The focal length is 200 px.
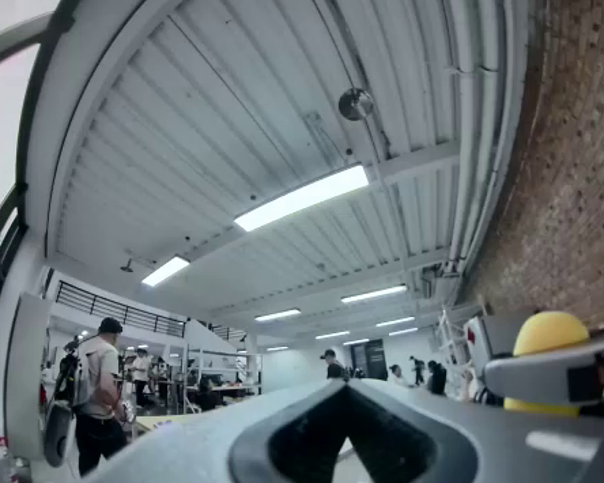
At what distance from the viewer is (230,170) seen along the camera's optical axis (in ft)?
5.692

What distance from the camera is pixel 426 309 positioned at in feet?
12.860

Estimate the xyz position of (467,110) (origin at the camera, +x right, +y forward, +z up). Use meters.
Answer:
(0.915, 0.905, 0.826)

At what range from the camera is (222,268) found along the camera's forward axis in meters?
3.121

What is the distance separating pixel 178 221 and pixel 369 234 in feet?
7.262

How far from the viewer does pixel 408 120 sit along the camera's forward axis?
132.7 centimetres

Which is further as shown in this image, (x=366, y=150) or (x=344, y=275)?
(x=344, y=275)

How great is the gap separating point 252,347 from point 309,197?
13.069ft

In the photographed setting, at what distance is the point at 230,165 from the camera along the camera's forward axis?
5.530 ft

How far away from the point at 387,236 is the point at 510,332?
1755 mm

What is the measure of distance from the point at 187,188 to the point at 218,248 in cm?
74.6

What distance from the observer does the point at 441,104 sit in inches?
46.24

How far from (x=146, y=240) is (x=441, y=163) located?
3.289 meters

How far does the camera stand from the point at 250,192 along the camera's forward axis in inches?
76.18

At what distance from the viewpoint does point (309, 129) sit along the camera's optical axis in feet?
4.781

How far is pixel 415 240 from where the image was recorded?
2.532 meters

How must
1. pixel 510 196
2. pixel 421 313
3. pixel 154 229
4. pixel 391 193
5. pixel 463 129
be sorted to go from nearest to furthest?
pixel 463 129, pixel 510 196, pixel 391 193, pixel 154 229, pixel 421 313

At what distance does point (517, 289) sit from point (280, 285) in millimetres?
3415

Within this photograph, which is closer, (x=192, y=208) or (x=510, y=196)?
(x=510, y=196)

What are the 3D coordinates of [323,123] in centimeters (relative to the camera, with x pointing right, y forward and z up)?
(12.9, 141.3, 85.4)

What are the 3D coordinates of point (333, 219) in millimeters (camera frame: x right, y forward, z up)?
(349, 2272, 247)

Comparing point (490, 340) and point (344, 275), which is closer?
point (490, 340)

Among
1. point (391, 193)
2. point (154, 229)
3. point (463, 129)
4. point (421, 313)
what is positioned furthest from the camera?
point (421, 313)
